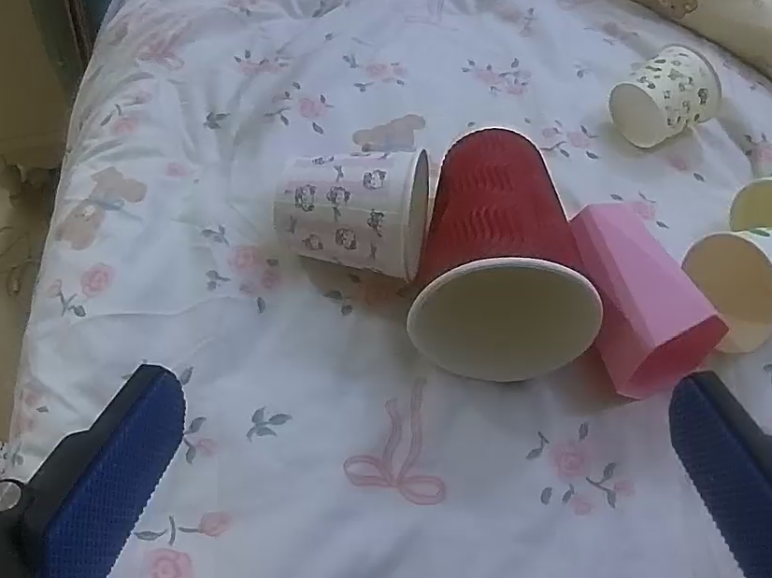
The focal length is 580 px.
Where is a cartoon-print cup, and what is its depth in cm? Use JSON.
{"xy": [356, 210], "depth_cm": 27.8}
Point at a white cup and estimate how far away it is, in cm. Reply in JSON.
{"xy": [756, 277], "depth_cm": 27.0}
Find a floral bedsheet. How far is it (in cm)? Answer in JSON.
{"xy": [382, 564], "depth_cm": 21.2}
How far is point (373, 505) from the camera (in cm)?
23.1
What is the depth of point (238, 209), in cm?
32.7
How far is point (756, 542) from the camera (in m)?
0.07
